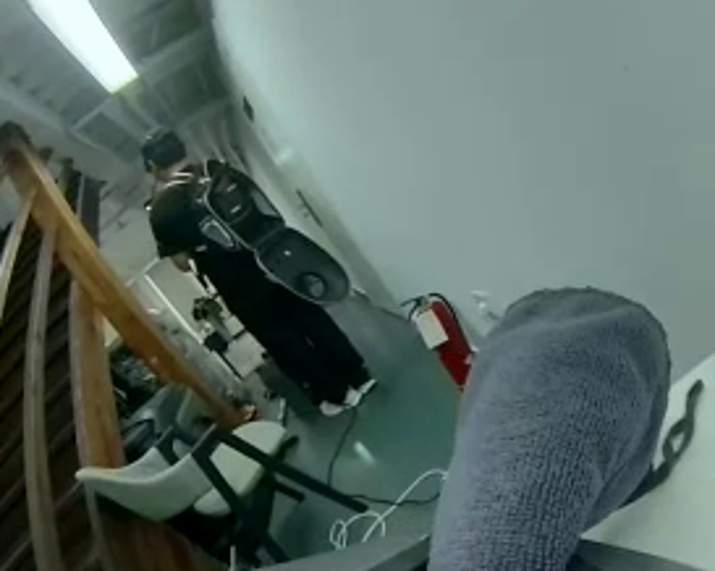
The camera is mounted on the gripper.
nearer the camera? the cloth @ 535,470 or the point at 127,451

cloth @ 535,470

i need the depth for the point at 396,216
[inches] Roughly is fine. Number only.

52

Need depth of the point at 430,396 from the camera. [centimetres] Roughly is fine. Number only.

175

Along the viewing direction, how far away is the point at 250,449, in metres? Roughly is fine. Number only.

1.20

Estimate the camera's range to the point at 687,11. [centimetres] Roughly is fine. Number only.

26

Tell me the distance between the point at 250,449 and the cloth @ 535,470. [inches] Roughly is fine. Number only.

50

